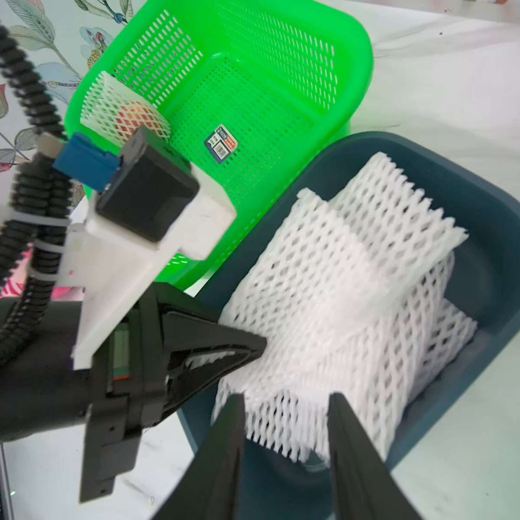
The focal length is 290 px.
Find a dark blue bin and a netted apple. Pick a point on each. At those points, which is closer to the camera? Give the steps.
Dark blue bin: pixel (518, 252), depth ≈ 16.8 cm
Netted apple: pixel (130, 115), depth ≈ 38.3 cm
Comparison: 16.8 < 38.3
Answer: dark blue bin
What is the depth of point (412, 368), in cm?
16.2
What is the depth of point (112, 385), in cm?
12.0
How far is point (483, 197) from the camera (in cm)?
17.5
